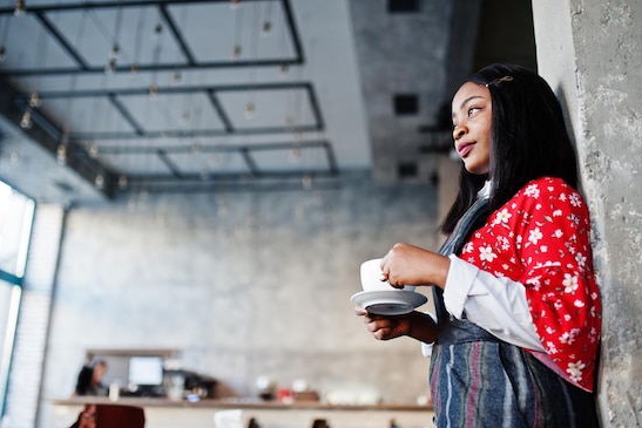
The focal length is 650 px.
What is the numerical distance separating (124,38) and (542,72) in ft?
20.8

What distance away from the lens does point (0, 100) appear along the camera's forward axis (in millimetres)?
7933

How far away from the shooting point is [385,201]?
10400 mm

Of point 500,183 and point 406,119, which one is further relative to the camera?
point 406,119

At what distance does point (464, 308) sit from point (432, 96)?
6.06m

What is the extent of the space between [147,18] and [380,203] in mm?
4993

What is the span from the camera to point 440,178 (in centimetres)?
837

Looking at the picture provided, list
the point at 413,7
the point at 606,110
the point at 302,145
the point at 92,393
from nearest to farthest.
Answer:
the point at 606,110
the point at 413,7
the point at 92,393
the point at 302,145

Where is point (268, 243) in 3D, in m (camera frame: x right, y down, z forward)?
(-0.86, 0.48, 10.57)

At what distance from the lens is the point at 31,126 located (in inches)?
338

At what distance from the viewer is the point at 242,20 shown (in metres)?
6.68

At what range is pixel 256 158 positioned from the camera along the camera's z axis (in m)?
10.2

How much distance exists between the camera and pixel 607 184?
1215 millimetres

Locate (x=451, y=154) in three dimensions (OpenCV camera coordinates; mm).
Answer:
(1581, -727, 7836)

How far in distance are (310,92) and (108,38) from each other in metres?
2.43

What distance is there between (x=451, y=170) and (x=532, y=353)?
7.15 metres

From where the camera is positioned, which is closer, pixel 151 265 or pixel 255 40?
pixel 255 40

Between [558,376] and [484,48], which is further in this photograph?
[484,48]

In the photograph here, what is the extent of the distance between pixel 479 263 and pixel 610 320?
0.24 metres

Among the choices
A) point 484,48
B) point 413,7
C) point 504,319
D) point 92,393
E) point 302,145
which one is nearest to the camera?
point 504,319

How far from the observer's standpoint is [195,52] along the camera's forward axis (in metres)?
7.29

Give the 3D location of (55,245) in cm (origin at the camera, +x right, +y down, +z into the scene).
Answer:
(-448, 54, 1091)

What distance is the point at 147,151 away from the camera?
9.93m
